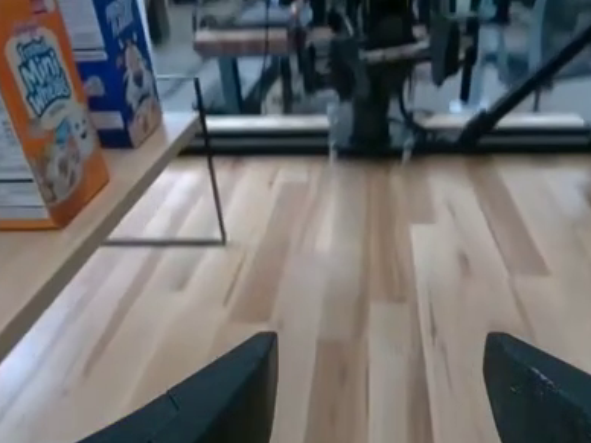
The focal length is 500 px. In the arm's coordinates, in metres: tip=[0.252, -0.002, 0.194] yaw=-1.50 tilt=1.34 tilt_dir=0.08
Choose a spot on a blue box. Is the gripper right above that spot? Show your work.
Blue box: pixel (121, 128)
Where the gripper would land: below the image
Error right in the image ≈ -0.182 m
Error up in the image ≈ 0.295 m
Image right, in the arm's axes = (cos(yaw), sin(yaw)) = (cos(-1.50), sin(-1.50)) = (0.071, -0.997)
Image up, in the arm's axes = (-sin(yaw), cos(yaw)) = (0.997, 0.071)
Move = error right × image right + error up × image up = -0.182 × (0.071, -0.997) + 0.295 × (0.997, 0.071) = (0.281, 0.202) m
Target = tip + move = (0.252, -0.002) + (0.281, 0.202) = (0.533, 0.200) m
Length of the move = √(0.281² + 0.202²) = 0.346 m
Lined up (within 0.02 m)? 0.346 ≥ 0.02, so no
